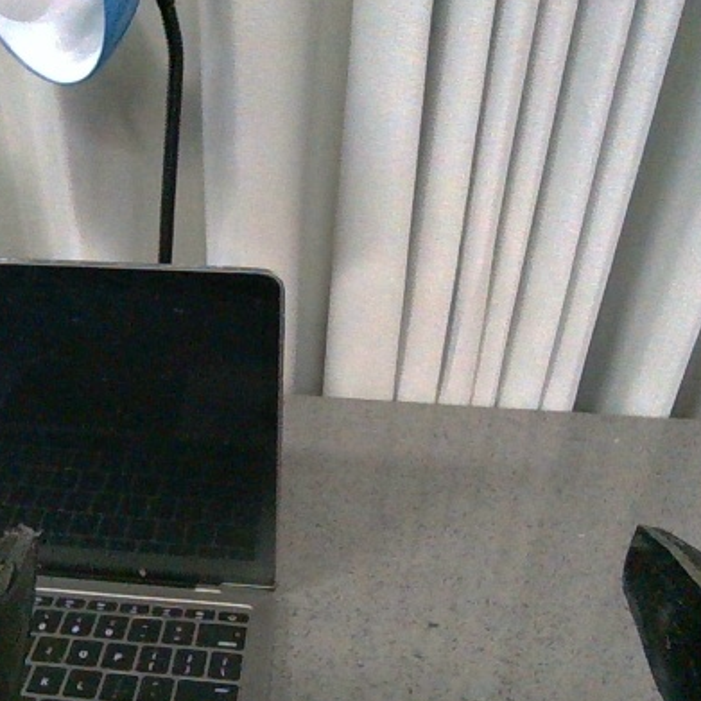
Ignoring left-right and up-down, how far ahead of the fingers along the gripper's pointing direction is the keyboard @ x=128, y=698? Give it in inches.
6.2 in.

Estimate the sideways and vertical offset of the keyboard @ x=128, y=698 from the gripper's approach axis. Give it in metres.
Left by 0.077 m; down by 0.245 m.

